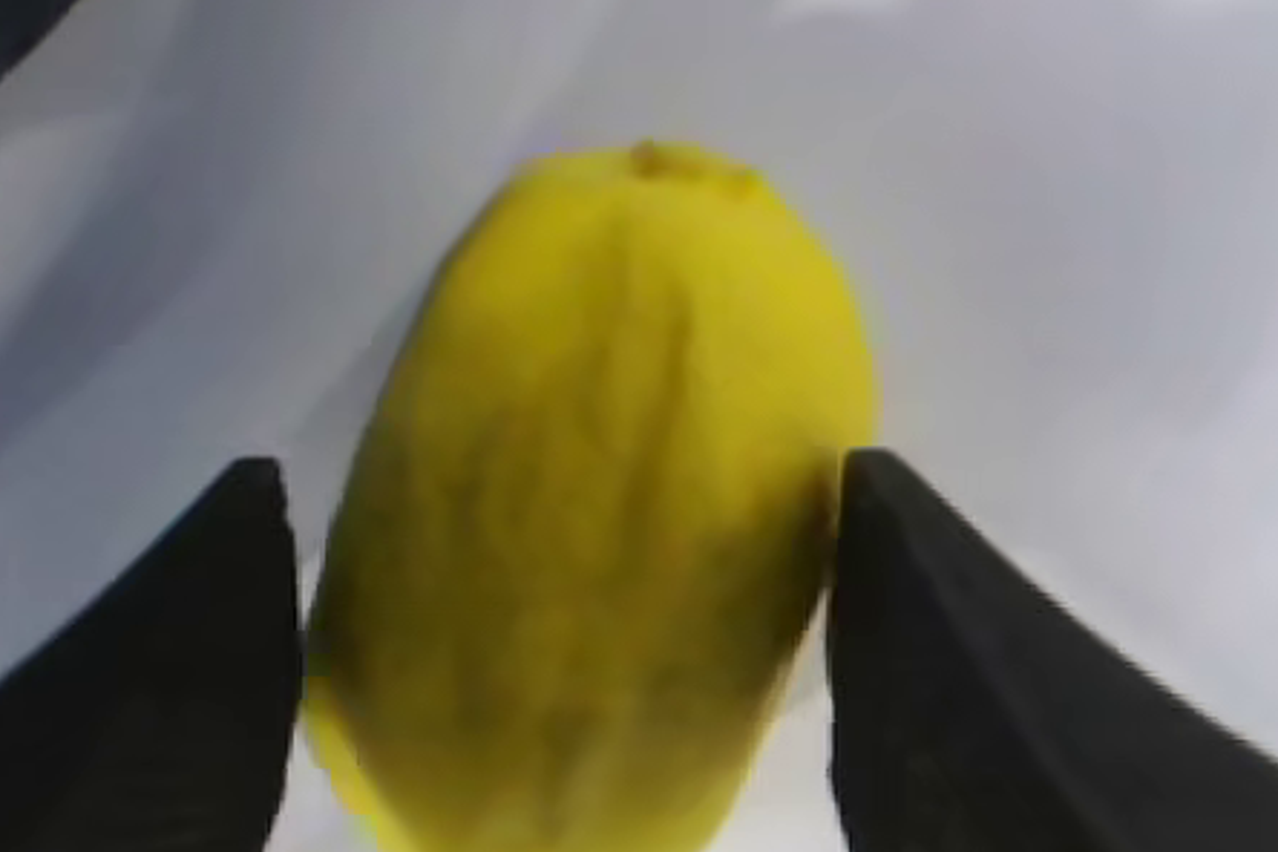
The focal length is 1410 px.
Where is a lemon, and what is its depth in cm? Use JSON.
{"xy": [591, 539], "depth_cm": 10.8}
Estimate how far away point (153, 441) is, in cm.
16.7
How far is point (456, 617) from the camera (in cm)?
11.0
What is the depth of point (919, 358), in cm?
14.3
